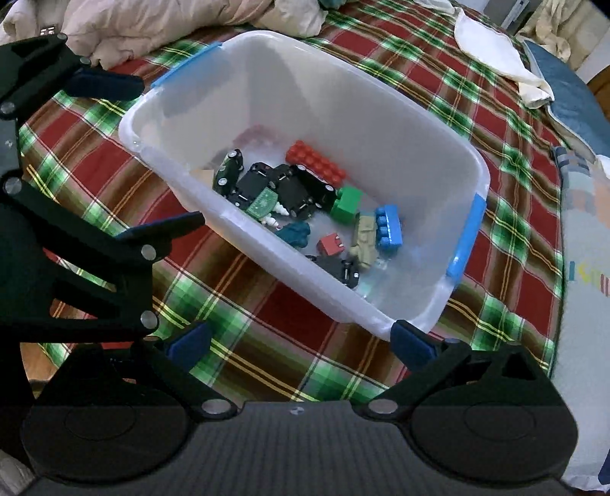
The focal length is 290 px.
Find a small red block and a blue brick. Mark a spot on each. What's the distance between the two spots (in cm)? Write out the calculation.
Small red block: at (331, 244), depth ≈ 27.9 cm
Blue brick: at (388, 227), depth ≈ 28.8 cm
Difference in the image plane ≈ 6.5 cm
Depth difference = 28.8 - 27.9 = 0.9 cm
Total distance = √(difference in the image plane² + depth difference²) = √(6.5² + 0.9²) = 6.6 cm
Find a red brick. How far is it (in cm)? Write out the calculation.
Position in the image: (317, 161)
Edges: (289, 148), (345, 180)
Apparent span = √((345 - 289)² + (180 - 148)²) = 64 px
True span ≈ 7.2 cm
Depth = focal length × true span / apparent span = 290 × 7.2 / 64 = 32.6 cm
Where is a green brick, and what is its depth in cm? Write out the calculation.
Position in the image: (346, 202)
Edges: (339, 223), (353, 187)
Apparent span = √((353 - 339)² + (223 - 187)²) = 39 px
True span ≈ 4.1 cm
Depth = focal length × true span / apparent span = 290 × 4.1 / 39 = 30.5 cm
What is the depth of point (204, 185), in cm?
15.8
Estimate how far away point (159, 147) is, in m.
0.216
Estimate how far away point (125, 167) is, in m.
0.294
